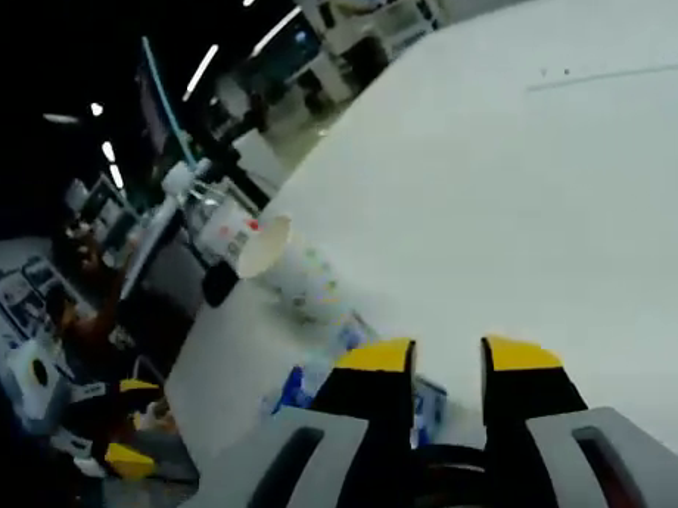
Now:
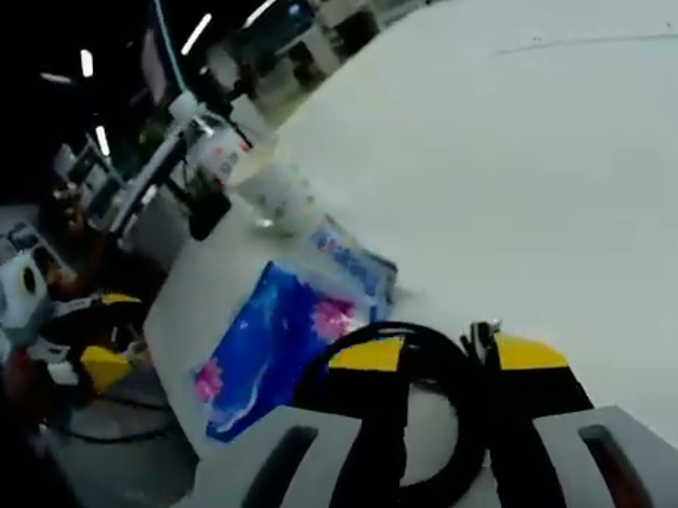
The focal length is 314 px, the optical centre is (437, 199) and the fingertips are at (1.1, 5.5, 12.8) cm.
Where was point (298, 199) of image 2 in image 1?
[319, 287]
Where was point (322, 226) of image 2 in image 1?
[349, 323]
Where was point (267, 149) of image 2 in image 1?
[279, 230]
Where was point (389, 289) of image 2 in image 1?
[439, 409]
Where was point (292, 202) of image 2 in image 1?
[312, 291]
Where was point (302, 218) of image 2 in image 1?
[325, 306]
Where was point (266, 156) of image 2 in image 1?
[278, 241]
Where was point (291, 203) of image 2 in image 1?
[311, 293]
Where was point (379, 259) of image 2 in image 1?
[427, 383]
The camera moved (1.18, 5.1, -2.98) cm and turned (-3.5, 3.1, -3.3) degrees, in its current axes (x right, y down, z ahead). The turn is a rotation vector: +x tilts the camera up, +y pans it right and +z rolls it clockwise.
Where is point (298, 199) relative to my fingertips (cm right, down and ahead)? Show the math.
Same point in image 1: (319, 287)
Lens distortion: too large to triangulate
Depth ≈ 25.8 cm
Right of the camera ≈ -12.3 cm
Down from the camera ≈ 0.0 cm
Offset = (right, down, depth) − fingertips = (-12.3, 0.0, 25.8) − (1.1, 5.5, 12.8) = (-13.4, -5.5, 13.0) cm
Between the fingers? no
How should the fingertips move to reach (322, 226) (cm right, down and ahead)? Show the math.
Same point in image 1: (349, 323)
Lens distortion: too large to triangulate
Depth ≈ 23.1 cm
Right of the camera ≈ -9.0 cm
Down from the camera ≈ 2.1 cm
Offset = (right, down, depth) − fingertips = (-9.0, 2.1, 23.1) − (1.1, 5.5, 12.8) = (-10.1, -3.4, 10.3) cm
Between the fingers? no
